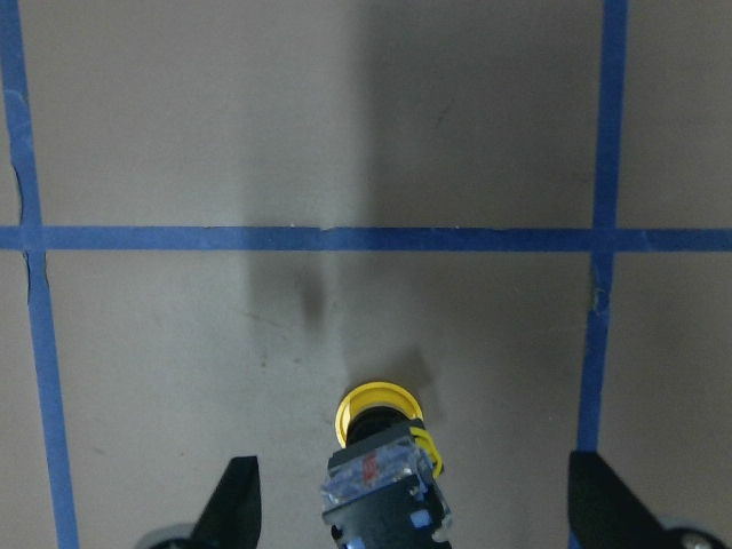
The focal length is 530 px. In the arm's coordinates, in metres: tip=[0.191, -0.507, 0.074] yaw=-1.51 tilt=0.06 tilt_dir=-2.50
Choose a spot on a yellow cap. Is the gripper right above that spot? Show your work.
Yellow cap: at (378, 394)
Going straight down, the gripper lands at: (403, 431)
Error right in the picture ≈ -0.007 m
Error up in the picture ≈ -0.006 m (measured in the arm's xy plane; from this camera angle, the point appears above the landing spot)
Picture right, in the arm's axes = (cos(yaw), sin(yaw)) = (cos(-1.51), sin(-1.51)) = (0.061, -0.998)
Picture up, in the arm's axes = (-sin(yaw), cos(yaw)) = (0.998, 0.061)
Move = error right × picture right + error up × picture up = -0.007 × (0.061, -0.998) + (-0.006) × (0.998, 0.061) = (-0.006, 0.007) m
Target = tip + move = (0.191, -0.507) + (-0.006, 0.007) = (0.185, -0.500) m
Length of the move = √((-0.006)² + 0.007²) = 0.009 m
Lined up (within 0.02 m)? 0.009 < 0.02, so yes
